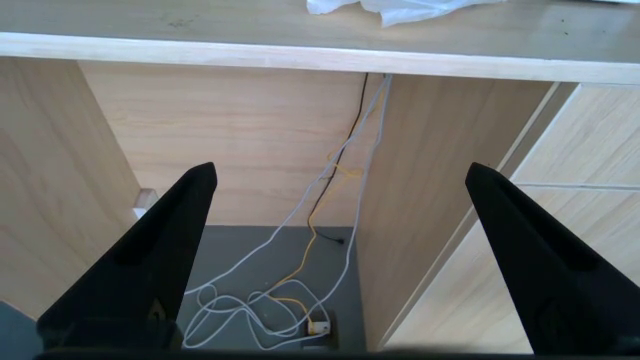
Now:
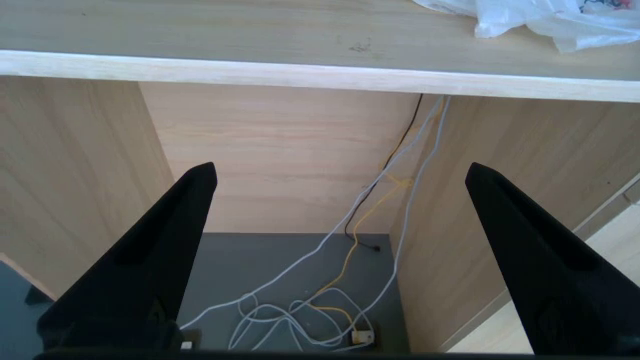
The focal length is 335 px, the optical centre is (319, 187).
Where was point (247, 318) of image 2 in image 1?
[205, 309]
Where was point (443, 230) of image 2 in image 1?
[387, 220]
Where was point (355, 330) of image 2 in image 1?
[310, 321]
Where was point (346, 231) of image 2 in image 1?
[309, 224]
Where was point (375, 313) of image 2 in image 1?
[331, 304]
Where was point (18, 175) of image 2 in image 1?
out of view
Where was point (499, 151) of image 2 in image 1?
[422, 138]
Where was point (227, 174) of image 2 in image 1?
[183, 166]
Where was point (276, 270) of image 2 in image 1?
[238, 262]
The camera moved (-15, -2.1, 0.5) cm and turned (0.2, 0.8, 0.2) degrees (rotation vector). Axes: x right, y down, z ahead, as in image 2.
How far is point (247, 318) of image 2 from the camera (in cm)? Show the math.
Same point in image 1: (205, 309)
Lens distortion: small
Corrected for the turn = (205, 309) rotated by (-0.2, -0.8, -0.2) degrees = (200, 311)
Parallax in x = 200 - 247 = -47 px
Pixels from centre = 200 - 319 = -119 px
Depth = (focal length · move right - pixels from centre · move ahead) / parallax = (335 · (-15) - (-119) · 0.5) / (-47) = (-5025 - (-59.5)) / (-47) = -4965.5 / (-47) = 105.6 cm
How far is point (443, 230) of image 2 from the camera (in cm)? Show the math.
Same point in image 1: (387, 220)
Lens distortion: small
Corrected for the turn = (387, 220) rotated by (-0.2, -0.8, -0.2) degrees = (382, 221)
Parallax in x = 382 - 443 = -61 px
Pixels from centre = 382 - 319 = 63 px
Depth = (focal length · move right - pixels from centre · move ahead) / parallax = (335 · (-15) - 63 · 0.5) / (-61) = (-5025 - 31.5) / (-61) = -5056.5 / (-61) = 82.9 cm
